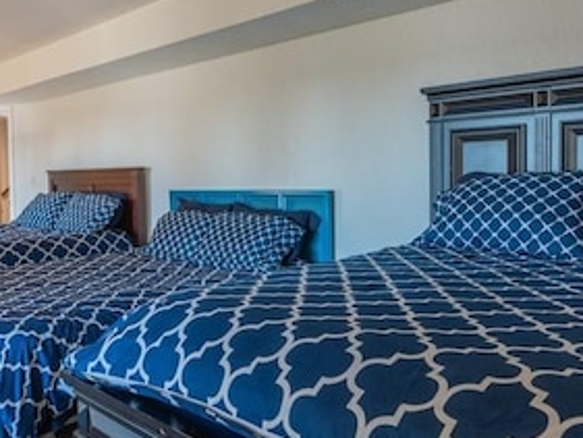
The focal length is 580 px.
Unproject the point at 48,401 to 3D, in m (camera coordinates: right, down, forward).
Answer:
(-0.89, 0.66, 2.02)

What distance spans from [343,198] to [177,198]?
142 cm

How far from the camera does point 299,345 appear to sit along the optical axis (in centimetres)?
112

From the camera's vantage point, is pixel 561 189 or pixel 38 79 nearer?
pixel 561 189

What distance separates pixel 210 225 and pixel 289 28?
123cm

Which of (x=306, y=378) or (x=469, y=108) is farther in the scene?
(x=469, y=108)

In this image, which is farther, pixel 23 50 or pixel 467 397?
pixel 23 50

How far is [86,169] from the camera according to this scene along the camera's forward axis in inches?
195

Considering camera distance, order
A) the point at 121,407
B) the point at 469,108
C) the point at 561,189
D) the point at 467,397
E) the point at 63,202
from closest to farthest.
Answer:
the point at 467,397, the point at 121,407, the point at 561,189, the point at 469,108, the point at 63,202

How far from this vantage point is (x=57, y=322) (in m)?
2.10

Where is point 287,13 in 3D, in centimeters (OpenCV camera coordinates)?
(-3, -103, 286)

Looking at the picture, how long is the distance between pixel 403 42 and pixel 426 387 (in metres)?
2.44

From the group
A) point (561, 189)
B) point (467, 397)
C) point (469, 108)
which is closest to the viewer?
point (467, 397)

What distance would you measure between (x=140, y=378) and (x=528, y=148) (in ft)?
6.95

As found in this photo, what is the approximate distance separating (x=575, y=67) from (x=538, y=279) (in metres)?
1.25

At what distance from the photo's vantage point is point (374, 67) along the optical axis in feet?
10.4

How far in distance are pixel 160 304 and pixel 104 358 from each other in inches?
7.5

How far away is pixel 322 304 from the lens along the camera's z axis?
55.0 inches

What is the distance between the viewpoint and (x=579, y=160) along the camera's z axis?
104 inches

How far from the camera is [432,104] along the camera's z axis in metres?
2.96

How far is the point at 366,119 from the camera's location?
322 centimetres

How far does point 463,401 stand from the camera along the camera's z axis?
908mm

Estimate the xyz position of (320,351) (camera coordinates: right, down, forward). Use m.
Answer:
(0.05, 0.24, 1.09)
